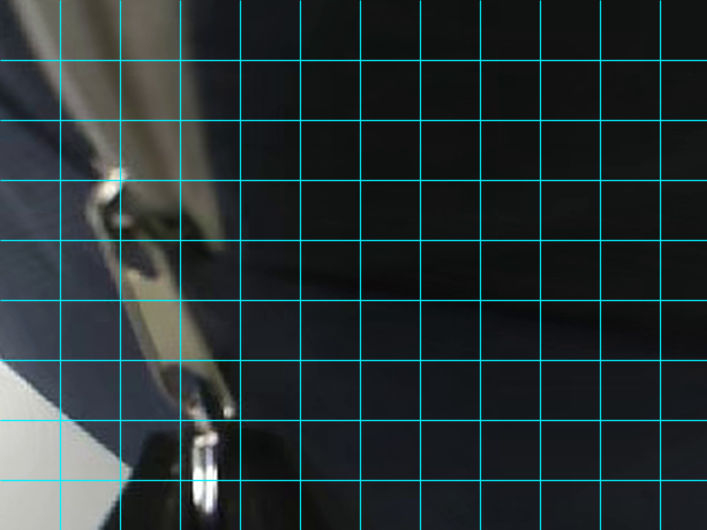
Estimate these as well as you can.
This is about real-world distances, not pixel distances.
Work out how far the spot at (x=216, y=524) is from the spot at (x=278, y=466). My estimate is 10 mm.
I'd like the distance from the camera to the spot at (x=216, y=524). It's 99 mm away.
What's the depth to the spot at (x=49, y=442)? Close to 188 mm.
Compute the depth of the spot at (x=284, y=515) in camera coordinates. That's 97 mm.
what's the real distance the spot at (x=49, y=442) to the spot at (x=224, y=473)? It's about 94 mm.
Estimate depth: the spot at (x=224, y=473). Somewhere near 104 mm.
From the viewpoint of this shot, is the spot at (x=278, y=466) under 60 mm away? No
